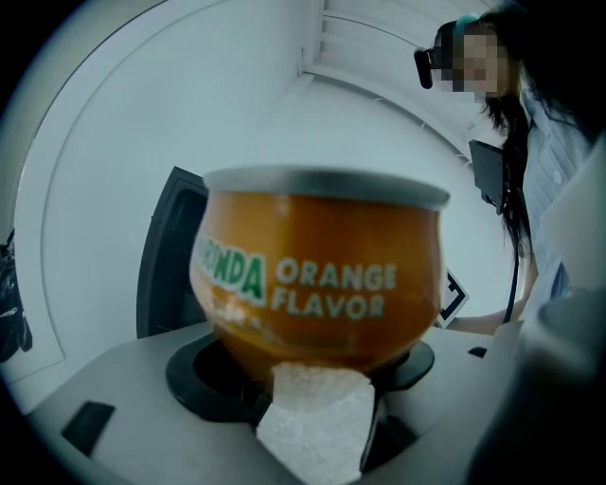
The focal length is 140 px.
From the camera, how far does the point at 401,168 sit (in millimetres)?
949

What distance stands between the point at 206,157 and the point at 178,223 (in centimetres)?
55.9

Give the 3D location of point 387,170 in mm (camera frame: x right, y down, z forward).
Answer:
(651, -567, 941)

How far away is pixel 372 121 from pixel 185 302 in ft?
5.92

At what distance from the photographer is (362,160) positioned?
932 mm

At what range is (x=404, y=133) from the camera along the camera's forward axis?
994 mm

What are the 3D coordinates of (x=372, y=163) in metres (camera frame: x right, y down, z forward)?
(0.521, -0.604, 0.936)

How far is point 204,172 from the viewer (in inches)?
24.44

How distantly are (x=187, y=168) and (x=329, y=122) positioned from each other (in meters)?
1.07

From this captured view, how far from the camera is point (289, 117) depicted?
0.91 metres

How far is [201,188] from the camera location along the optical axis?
237 millimetres

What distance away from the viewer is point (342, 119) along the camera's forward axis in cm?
95.4

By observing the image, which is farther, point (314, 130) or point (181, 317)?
point (314, 130)

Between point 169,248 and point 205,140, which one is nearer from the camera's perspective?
point 169,248

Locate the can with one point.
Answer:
(322, 269)

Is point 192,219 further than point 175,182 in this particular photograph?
Yes

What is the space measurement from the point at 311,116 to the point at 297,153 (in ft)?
1.34

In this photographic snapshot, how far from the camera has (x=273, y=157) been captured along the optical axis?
2.891ft
